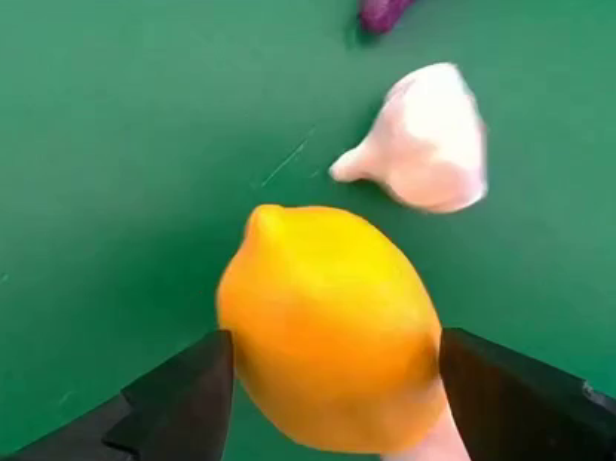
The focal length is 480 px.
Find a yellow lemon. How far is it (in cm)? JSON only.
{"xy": [325, 310], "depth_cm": 10.3}
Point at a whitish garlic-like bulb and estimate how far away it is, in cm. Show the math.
Position in the image: (419, 154)
Endpoints: (381, 111), (486, 192)
Apparent size = √((486 - 381)² + (192 - 111)²) = 133 px
True size ≈ 3.4 cm
Distance from the camera = focal length · true size / apparent size = 480 · 3.4 / 133 = 12.3 cm
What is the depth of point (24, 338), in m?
0.143
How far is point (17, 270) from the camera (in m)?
0.139
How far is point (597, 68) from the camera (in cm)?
14.0
